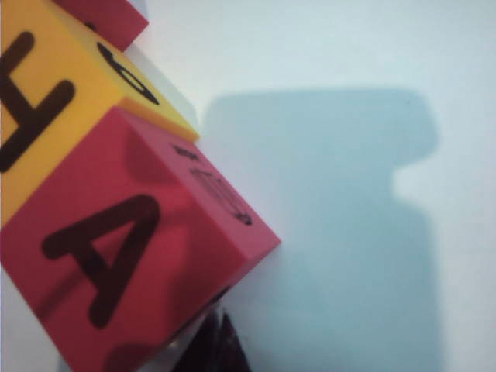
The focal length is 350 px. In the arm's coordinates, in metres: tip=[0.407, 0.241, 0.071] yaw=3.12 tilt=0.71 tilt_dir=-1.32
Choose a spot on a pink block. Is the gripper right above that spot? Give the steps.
Pink block: at (116, 256)
Spot straight below the gripper: (247, 300)
Gap right in the image ≈ -0.018 m
Gap up in the image ≈ 0.018 m
Image right, in the arm's axes = (cos(yaw), sin(yaw)) = (cos(3.12), sin(3.12)) = (-1.000, 0.022)
Image up, in the arm's axes = (-sin(yaw), cos(yaw)) = (-0.022, -1.000)
Move = gap right × image right + gap up × image up = -0.018 × (-1.000, 0.022) + 0.018 × (-0.022, -1.000) = (0.018, -0.018) m
New position = tip + move = (0.407, 0.241) + (0.018, -0.018) = (0.425, 0.223) m
Distance to move = √(0.018² + (-0.018)²) = 0.025 m
Lined up (within 0.02 m)? 0.025 ≥ 0.02, so no
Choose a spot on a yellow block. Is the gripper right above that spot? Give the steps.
Yellow block: at (46, 101)
Spot straight below the gripper: (247, 300)
Gap right in the image ≈ -0.041 m
Gap up in the image ≈ 0.056 m
Image right, in the arm's axes = (cos(yaw), sin(yaw)) = (cos(3.12), sin(3.12)) = (-1.000, 0.022)
Image up, in the arm's axes = (-sin(yaw), cos(yaw)) = (-0.022, -1.000)
Move = gap right × image right + gap up × image up = -0.041 × (-1.000, 0.022) + 0.056 × (-0.022, -1.000) = (0.040, -0.057) m
New position = tip + move = (0.407, 0.241) + (0.040, -0.057) = (0.447, 0.184) m
Distance to move = √(0.040² + (-0.057)²) = 0.070 m
Lined up (within 0.02 m)? 0.070 ≥ 0.02, so no
